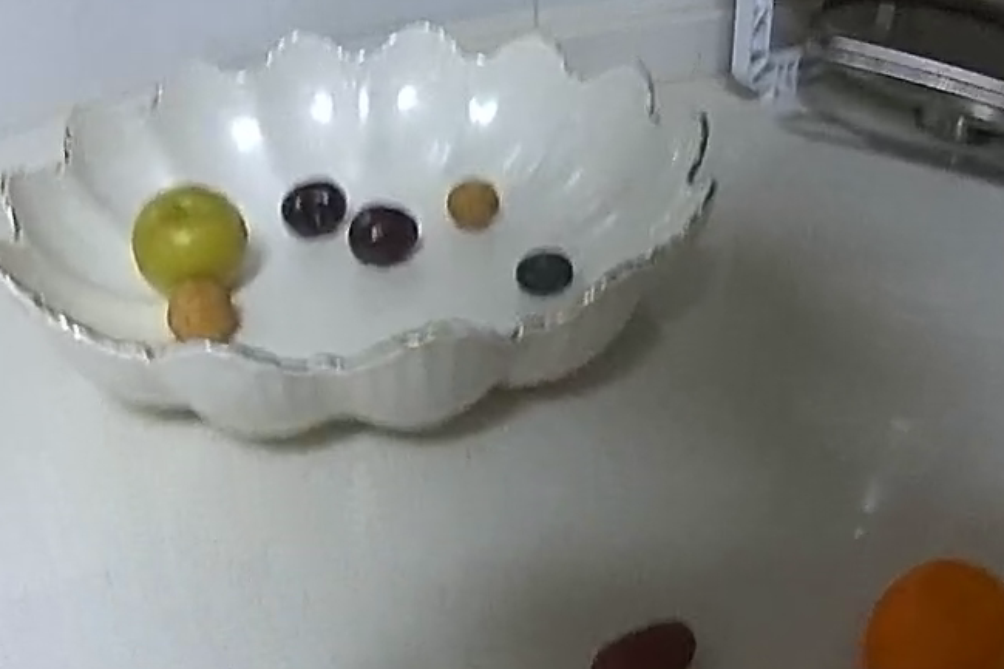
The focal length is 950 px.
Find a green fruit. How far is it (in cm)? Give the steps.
Position in the image: (189, 235)
Endpoints: (131, 245), (246, 228)
Apparent span = √((246 − 131)² + (245 − 228)²) = 116 px
Real span ≈ 4.7 cm
Depth = focal length × real span ÷ apparent span = 950 × 4.7 ÷ 116 = 38.5 cm
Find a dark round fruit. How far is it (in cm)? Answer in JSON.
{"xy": [317, 207], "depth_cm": 40.9}
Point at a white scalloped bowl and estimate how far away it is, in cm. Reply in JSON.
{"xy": [592, 173], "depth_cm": 40.0}
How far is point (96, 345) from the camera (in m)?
0.278
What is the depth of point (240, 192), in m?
0.446
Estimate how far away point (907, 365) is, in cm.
34.2
